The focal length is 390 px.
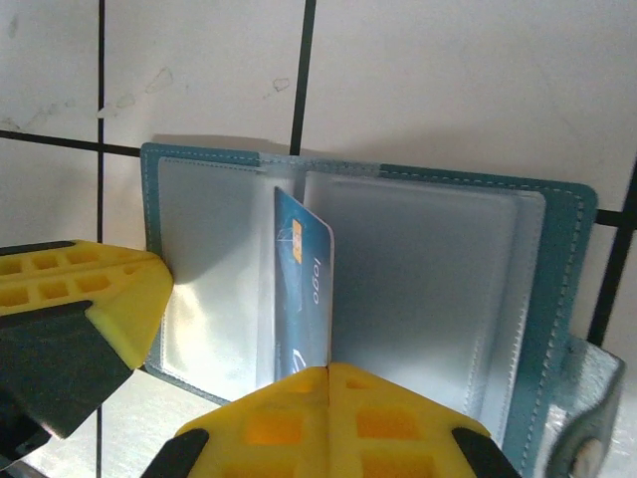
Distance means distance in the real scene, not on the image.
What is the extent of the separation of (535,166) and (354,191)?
53 millimetres

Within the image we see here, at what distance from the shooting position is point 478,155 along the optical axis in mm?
114

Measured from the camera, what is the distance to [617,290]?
104mm

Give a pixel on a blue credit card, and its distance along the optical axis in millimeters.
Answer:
(304, 288), 115 millimeters

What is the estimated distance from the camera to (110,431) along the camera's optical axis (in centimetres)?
20.3

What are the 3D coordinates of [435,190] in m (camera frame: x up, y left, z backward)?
(0.016, -0.035, -0.117)

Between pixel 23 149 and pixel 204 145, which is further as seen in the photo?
pixel 23 149

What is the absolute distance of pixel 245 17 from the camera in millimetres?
139

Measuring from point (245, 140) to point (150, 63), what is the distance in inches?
2.21

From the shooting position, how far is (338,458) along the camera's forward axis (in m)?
0.06

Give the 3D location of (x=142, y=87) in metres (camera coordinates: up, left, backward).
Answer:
(0.065, 0.073, -0.162)

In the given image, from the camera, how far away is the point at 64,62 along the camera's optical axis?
180 mm

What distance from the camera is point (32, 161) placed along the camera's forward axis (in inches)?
7.85

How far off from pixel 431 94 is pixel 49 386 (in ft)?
0.50

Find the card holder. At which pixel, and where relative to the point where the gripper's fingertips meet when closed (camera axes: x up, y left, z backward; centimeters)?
(428, 269), offset (2.7, -3.1, -2.4)

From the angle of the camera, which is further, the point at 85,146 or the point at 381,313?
the point at 85,146

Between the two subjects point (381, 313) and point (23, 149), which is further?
point (23, 149)

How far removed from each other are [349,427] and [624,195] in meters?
0.09

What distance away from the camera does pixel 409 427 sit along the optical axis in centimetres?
6.9
